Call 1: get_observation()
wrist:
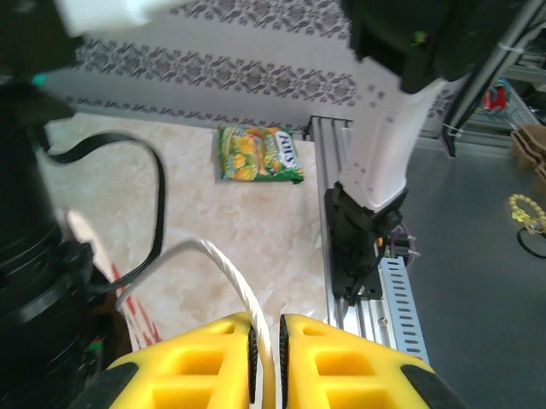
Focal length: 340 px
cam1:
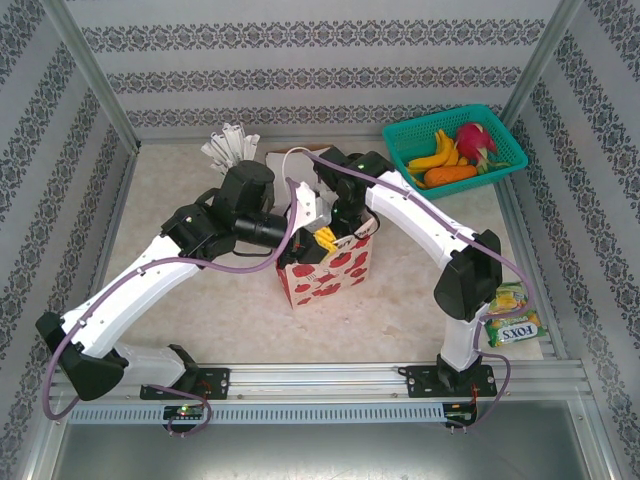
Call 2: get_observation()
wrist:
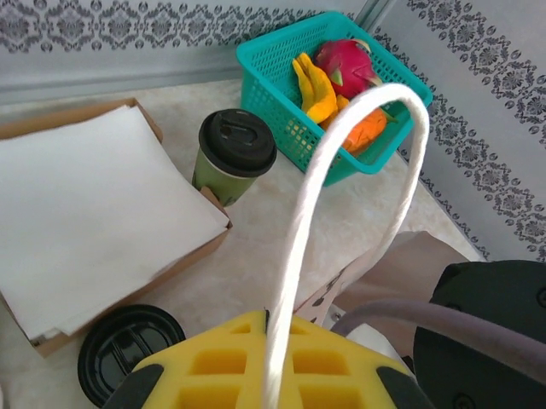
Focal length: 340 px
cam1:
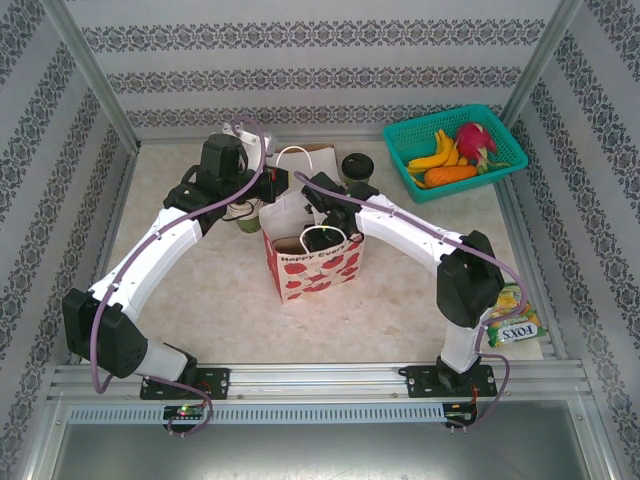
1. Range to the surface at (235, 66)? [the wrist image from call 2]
62.8 cm
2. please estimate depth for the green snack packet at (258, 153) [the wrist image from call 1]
59.0 cm
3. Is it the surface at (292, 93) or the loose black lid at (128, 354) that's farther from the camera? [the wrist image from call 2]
the surface at (292, 93)
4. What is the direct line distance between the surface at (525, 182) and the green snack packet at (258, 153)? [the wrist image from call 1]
55.0 cm
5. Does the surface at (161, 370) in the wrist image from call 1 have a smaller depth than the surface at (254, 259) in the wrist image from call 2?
yes
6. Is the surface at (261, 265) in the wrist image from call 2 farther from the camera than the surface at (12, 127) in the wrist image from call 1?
yes
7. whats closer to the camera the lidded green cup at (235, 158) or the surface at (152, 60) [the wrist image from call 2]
the lidded green cup at (235, 158)
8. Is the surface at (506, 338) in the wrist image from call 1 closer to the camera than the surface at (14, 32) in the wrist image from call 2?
no
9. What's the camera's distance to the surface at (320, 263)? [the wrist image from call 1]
49.7 cm
